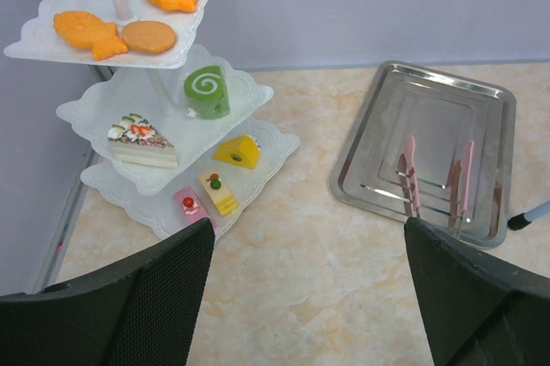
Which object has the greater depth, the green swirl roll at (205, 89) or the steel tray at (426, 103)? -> steel tray
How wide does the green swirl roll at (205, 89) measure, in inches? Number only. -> 1.8
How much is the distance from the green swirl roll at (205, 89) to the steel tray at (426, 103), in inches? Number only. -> 16.1
